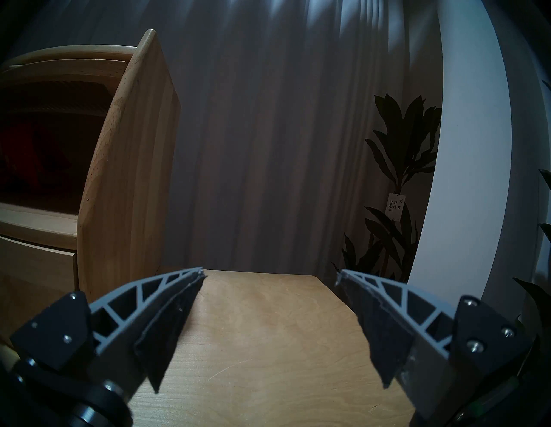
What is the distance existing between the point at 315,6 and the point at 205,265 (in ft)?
5.578

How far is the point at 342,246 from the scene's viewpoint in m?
1.263

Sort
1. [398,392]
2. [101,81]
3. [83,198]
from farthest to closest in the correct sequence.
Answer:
[398,392] → [101,81] → [83,198]

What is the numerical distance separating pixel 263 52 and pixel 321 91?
384 millimetres

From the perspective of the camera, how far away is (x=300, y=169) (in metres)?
1.144

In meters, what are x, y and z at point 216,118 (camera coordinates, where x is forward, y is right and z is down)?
(1.021, -0.282, -0.466)

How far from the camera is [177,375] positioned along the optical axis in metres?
0.221

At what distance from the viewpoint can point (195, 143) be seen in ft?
3.303

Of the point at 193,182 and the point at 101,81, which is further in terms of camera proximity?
the point at 193,182

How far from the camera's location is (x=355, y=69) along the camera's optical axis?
1169mm

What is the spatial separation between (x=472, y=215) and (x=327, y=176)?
821 millimetres

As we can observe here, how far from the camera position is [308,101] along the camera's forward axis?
1120 mm

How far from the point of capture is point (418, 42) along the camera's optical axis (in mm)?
1277

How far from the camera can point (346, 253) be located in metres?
1.163

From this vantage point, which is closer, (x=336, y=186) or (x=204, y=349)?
(x=204, y=349)

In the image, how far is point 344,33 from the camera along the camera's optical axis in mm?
1143

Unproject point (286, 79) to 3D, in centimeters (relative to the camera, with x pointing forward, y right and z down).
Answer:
(108.7, 7.8, -71.8)

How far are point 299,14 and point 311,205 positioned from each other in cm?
116.6

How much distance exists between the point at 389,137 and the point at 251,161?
730mm

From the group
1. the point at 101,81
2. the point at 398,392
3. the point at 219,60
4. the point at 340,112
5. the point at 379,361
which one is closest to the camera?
the point at 379,361

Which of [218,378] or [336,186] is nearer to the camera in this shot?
[218,378]

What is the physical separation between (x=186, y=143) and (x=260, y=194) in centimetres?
45.0

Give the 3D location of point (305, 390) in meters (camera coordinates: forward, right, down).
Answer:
(0.233, 0.042, 0.225)
